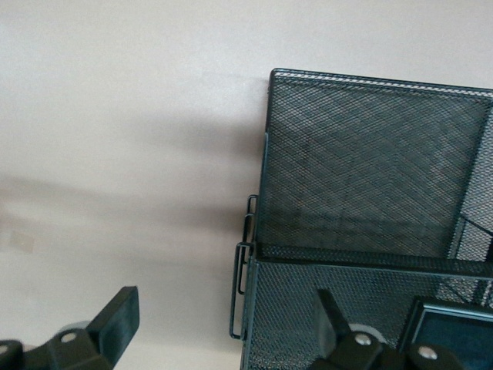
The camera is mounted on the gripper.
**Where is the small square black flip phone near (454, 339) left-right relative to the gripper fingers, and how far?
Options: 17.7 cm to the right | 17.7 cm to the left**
17.7 cm to the right

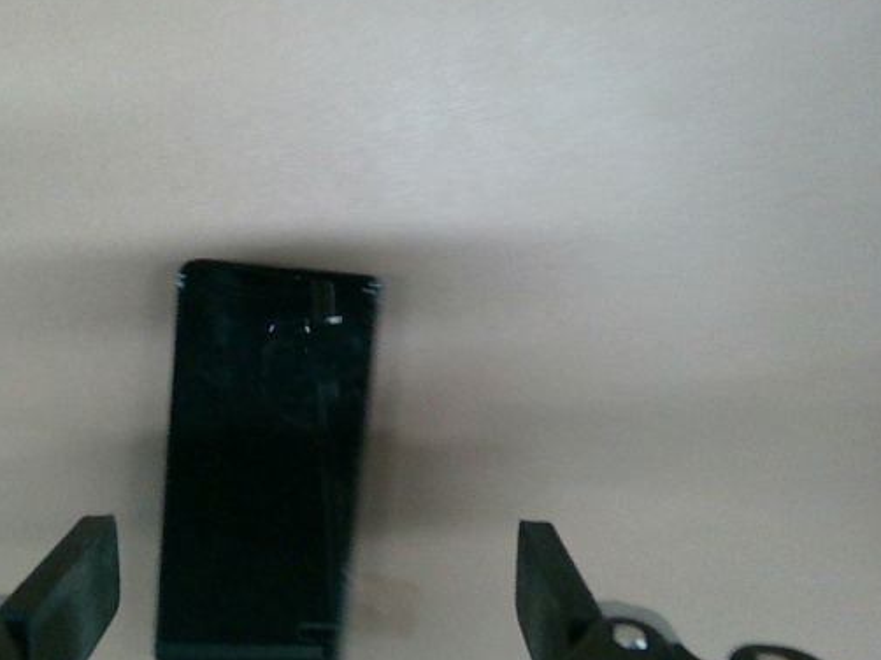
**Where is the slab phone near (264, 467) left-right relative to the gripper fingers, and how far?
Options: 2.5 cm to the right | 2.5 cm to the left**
2.5 cm to the left

